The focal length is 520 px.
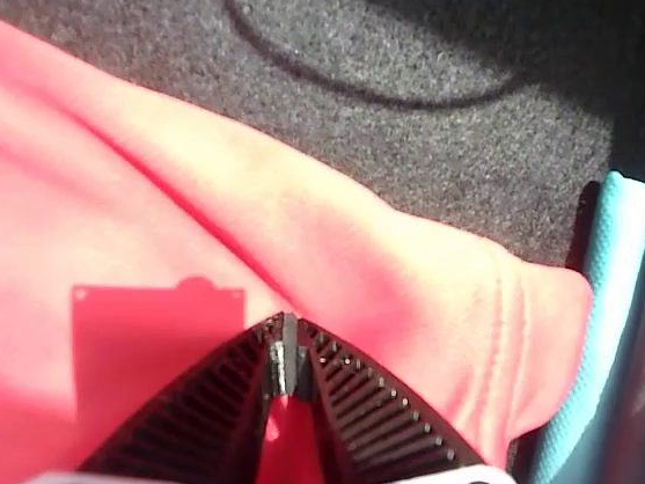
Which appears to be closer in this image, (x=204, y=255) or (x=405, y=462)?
(x=405, y=462)

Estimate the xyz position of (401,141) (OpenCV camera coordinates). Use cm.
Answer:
(2.0, -2.5, 13.4)

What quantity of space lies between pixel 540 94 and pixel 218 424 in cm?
11.1

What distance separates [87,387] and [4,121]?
0.065 meters

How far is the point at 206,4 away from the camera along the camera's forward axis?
126 mm

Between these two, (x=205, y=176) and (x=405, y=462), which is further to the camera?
(x=205, y=176)

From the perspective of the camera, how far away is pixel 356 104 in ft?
0.434

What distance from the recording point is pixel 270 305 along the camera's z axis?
0.433 feet

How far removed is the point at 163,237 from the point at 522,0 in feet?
0.350

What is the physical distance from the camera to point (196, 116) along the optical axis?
0.421 feet

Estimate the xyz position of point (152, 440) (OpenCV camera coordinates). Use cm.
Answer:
(-2.8, 3.3, 8.7)

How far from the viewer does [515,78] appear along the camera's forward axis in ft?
0.444

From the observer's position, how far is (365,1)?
0.130 meters

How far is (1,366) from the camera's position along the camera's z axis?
12.0cm

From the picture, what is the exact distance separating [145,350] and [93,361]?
1.2cm

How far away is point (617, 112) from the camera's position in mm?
139
